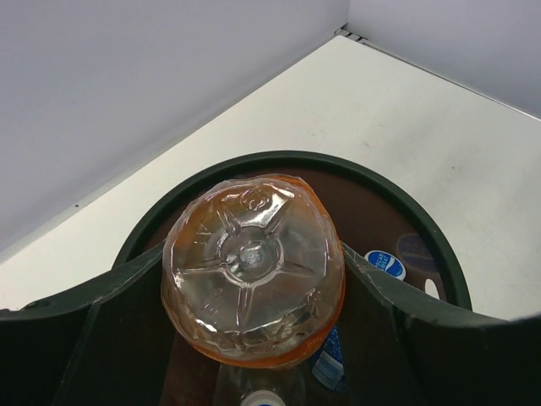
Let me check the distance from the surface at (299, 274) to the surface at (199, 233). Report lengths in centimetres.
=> about 3.5 centimeters
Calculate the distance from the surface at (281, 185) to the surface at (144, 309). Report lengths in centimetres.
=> about 5.8 centimeters
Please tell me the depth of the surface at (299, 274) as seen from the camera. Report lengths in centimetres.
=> about 10.1 centimeters
